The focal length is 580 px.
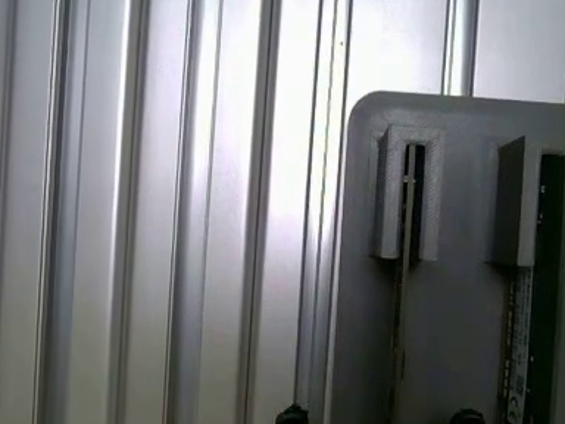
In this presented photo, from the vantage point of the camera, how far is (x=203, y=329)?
17.7 cm

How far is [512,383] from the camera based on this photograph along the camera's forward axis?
159 millimetres

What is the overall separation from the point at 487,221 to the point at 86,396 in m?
0.132

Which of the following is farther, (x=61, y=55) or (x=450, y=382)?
(x=61, y=55)

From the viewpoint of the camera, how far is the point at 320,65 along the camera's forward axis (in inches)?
7.17

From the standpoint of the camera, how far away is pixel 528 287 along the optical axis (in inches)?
6.02

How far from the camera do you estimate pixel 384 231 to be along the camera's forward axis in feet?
0.501

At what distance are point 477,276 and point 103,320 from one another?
113 millimetres

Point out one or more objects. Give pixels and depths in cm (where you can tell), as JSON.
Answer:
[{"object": "grey holder", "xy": [450, 121]}, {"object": "ram", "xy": [520, 342], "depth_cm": 15.7}]

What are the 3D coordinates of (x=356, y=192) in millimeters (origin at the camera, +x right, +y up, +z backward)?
(22, 6, -173)

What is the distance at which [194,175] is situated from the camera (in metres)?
0.181

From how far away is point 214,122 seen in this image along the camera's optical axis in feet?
0.597

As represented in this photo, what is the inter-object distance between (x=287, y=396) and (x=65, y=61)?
0.403 feet

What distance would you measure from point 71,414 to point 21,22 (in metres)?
0.120

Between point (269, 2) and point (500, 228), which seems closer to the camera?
point (500, 228)

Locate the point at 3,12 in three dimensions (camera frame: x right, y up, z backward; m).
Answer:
(-0.084, 0.060, -0.187)

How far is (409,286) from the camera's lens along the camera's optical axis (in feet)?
0.552
